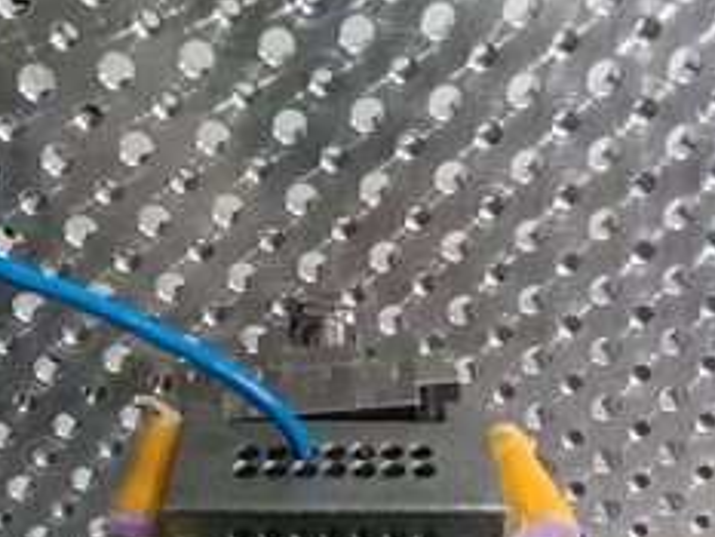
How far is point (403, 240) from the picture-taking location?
0.25 metres

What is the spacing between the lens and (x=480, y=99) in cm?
23.9

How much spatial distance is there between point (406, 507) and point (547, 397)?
0.533 feet

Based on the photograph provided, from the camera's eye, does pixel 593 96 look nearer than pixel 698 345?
Yes

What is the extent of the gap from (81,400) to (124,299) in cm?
3.6

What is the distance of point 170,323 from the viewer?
0.854ft

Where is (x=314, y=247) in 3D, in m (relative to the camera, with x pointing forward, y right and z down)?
(0.253, -0.012, -0.006)

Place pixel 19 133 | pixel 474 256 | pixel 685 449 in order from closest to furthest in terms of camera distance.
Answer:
pixel 19 133 → pixel 474 256 → pixel 685 449

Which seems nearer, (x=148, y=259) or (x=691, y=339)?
(x=148, y=259)

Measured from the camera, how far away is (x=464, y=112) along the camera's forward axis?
0.788 feet

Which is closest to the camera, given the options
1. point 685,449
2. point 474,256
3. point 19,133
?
point 19,133

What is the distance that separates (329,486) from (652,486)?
197 millimetres

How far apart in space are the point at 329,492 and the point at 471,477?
0.065 feet

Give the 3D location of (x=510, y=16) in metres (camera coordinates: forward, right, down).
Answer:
(0.231, 0.037, -0.061)

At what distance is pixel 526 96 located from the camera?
0.24m

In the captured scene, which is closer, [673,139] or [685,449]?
[673,139]

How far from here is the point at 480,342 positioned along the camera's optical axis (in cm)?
26.8

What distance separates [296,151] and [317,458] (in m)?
0.12

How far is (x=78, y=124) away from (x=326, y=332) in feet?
0.28

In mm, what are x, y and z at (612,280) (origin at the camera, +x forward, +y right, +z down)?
(263, 72, 4)

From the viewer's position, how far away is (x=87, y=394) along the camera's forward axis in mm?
268

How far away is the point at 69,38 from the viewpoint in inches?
8.94

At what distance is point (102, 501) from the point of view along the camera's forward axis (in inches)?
11.18
